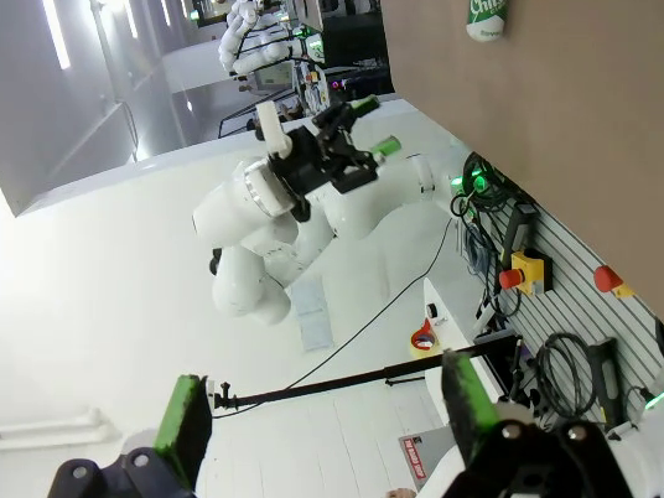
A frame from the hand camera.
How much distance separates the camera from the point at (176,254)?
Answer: The camera is 2.26 m from the point at (176,254).
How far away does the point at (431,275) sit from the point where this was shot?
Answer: The camera is 1.41 m from the point at (431,275).
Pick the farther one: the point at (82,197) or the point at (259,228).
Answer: The point at (82,197), by depth.
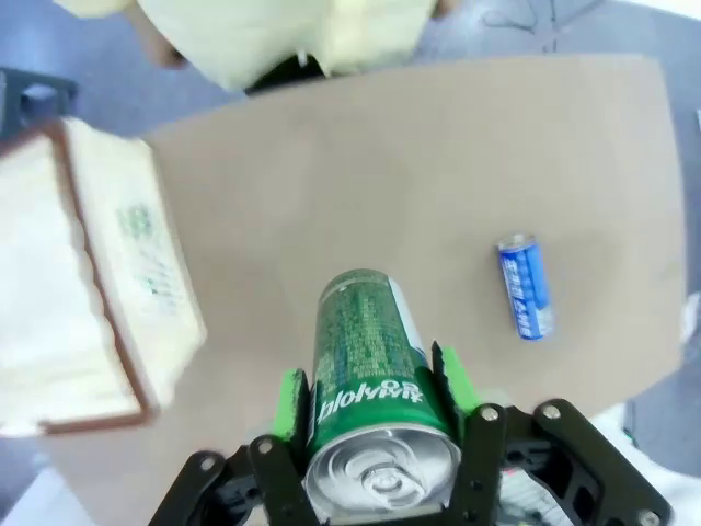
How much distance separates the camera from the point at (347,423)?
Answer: The camera is 0.11 m from the point at (347,423).
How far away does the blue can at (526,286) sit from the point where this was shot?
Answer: The camera is 0.47 m from the blue can at (526,286).
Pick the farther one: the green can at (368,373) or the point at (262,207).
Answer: The point at (262,207), by depth.
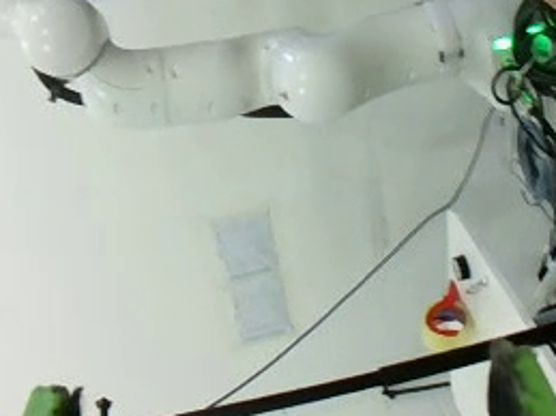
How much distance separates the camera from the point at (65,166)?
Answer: The camera is 2.27 m from the point at (65,166).
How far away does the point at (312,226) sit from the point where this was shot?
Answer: The camera is 2.57 m from the point at (312,226).
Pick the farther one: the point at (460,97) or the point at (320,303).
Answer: The point at (320,303), by depth.
